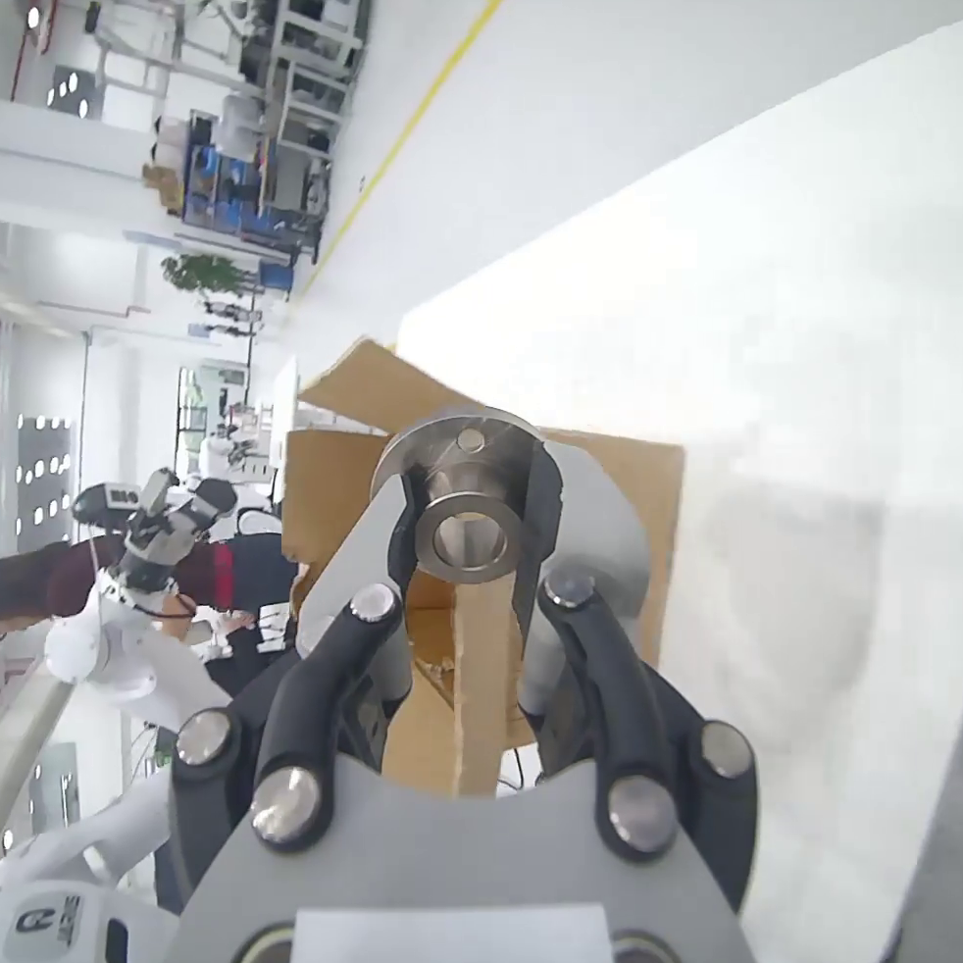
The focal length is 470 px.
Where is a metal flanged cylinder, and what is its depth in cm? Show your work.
Pixel: (469, 459)
Opposite edges: (435, 575), (466, 408)
Size in the image = √((466 − 435)² + (575 − 408)²) = 170 px
Physical size ≈ 4.5 cm
Distance = focal length × physical size ÷ size in the image = 470 × 4.5 ÷ 170 = 12.4 cm
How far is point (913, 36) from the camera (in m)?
0.660
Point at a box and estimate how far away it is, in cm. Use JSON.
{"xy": [465, 710], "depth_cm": 22.6}
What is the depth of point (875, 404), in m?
0.264
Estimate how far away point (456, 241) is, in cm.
217.1
